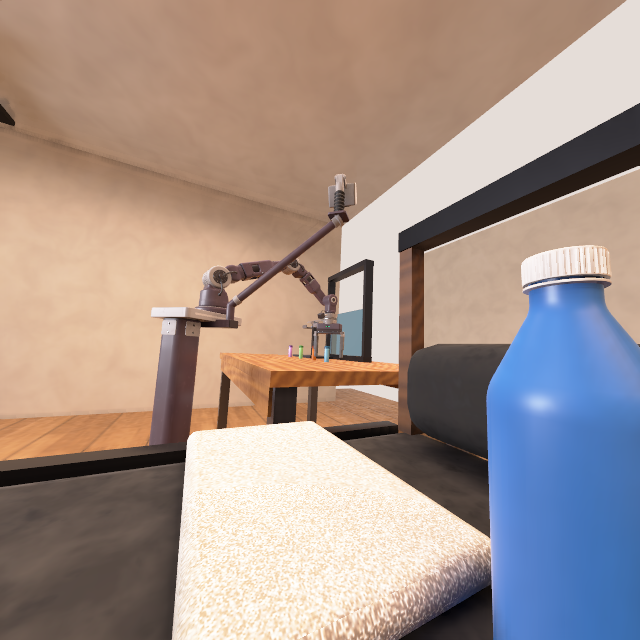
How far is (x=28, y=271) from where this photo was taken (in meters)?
2.828

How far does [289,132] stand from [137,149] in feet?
6.283

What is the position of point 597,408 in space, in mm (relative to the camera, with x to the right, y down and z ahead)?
(121, 39, 111)

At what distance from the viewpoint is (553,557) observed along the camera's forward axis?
0.114m

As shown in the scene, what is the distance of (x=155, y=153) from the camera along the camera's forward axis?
10.244ft

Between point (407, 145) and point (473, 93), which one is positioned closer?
point (473, 93)

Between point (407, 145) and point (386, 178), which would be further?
point (386, 178)

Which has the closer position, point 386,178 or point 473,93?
point 473,93

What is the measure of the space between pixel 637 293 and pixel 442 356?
433.9 centimetres

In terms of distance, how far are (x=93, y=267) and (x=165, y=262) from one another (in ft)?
2.503

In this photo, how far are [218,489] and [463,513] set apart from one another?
274 millimetres

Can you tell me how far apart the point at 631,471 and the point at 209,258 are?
4084 millimetres

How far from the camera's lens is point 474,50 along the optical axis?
1.921 meters

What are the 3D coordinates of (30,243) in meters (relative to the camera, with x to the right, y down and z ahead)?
(-3.262, -0.862, 2.854)

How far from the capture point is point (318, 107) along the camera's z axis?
2.431m

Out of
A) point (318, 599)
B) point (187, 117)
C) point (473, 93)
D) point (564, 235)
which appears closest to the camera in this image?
point (318, 599)

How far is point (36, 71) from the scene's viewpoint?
2.220 m

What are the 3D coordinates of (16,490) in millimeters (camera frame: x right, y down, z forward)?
(-352, 198, 293)

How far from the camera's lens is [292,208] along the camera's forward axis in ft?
13.823

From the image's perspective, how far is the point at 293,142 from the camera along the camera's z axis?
2859mm

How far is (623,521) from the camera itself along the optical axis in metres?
0.103

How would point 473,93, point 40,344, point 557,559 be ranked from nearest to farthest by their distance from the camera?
point 557,559
point 473,93
point 40,344

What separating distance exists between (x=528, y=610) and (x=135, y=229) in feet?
13.986
